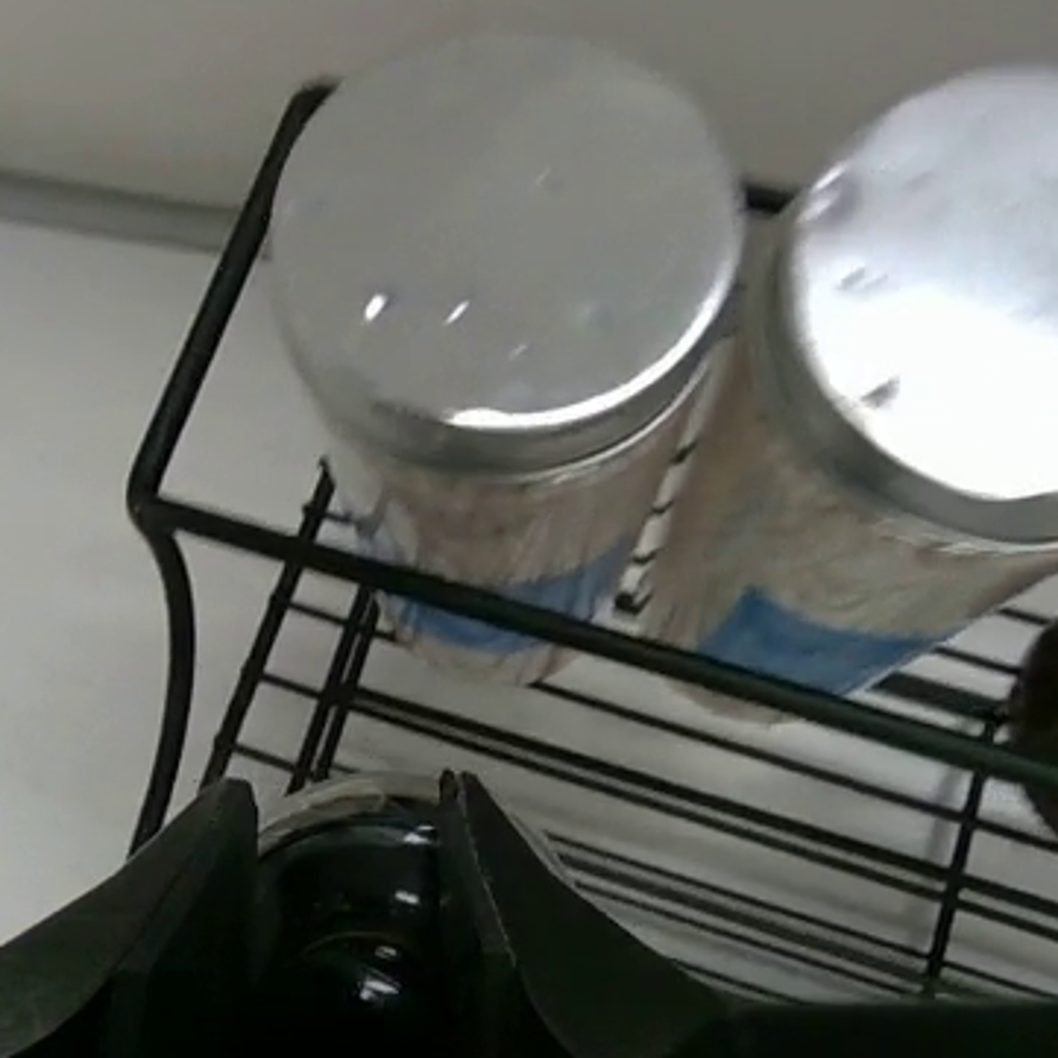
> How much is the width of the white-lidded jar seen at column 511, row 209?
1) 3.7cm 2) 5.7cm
2
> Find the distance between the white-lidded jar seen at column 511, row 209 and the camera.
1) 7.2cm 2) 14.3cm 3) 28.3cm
2
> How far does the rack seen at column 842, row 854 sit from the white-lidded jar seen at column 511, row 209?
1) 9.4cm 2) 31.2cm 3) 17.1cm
2
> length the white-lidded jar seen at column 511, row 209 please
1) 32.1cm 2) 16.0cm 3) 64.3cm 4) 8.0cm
4
